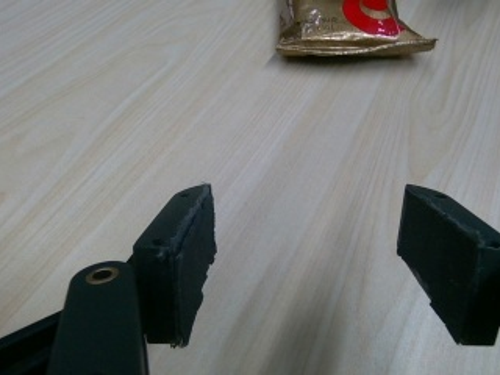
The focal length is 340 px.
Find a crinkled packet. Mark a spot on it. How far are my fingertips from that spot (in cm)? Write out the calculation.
Where the fingertips would meet: pixel (308, 207), depth ≈ 11.2 cm
Crinkled packet: pixel (330, 27), depth ≈ 19.9 cm
Ahead = object depth - fingertip depth = 19.9 - 11.2 = 8.7 cm
Right of the fingertips ≈ 2.1 cm
Down from the fingertips ≈ -10.1 cm
Distance = sqrt(ahead^2 + right^2 + down^2) = sqrt(8.7^2 + 2.1^2 + (-10.1)^2) = 13.5 cm
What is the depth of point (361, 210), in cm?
15.4
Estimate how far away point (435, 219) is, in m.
0.083
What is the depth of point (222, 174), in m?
0.163
